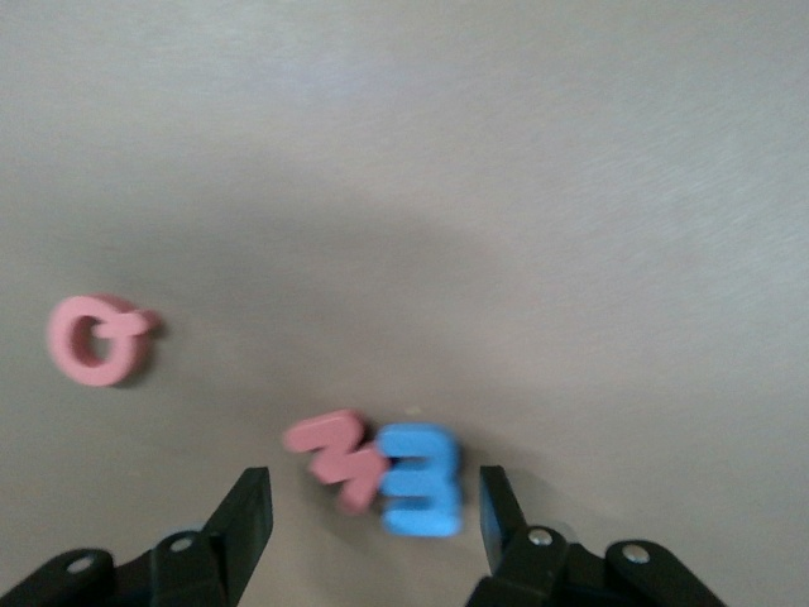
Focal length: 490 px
**Question:** Teleop question: on the wrist feed, do I drive up or down to aim at the red round letter @ (95,340)?
**Answer:** up

**Question:** Left or right of the claw is the red zigzag letter @ (340,458)?
**Answer:** left

**Question:** Which way should I jog the tool to line it up with the red round letter @ (95,340), left or right?
**Answer:** left

**Question:** i need the depth for the red zigzag letter @ (340,458)
Roughly is fine.
**Answer:** 16 cm

**Question:** The red round letter @ (95,340): how far in front of the fingers, along the direction the hand points? Roughly is fine.
**Answer:** 2 cm

**Question:** Is the blue letter @ (419,481) further left than the gripper is? Yes or no?
**Answer:** no

